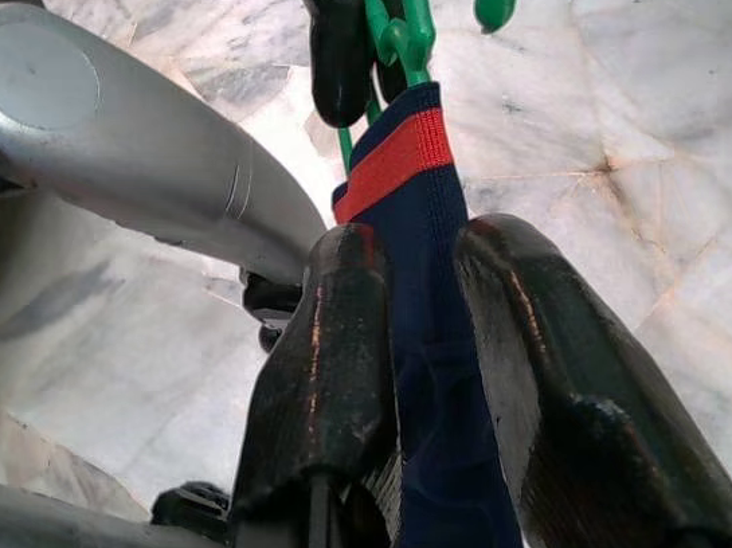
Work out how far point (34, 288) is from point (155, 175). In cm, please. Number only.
78.2

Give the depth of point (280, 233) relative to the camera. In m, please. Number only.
0.391

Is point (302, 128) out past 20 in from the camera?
Yep.

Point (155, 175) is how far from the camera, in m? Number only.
0.289

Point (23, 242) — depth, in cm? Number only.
95.5

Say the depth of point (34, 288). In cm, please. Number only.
92.2

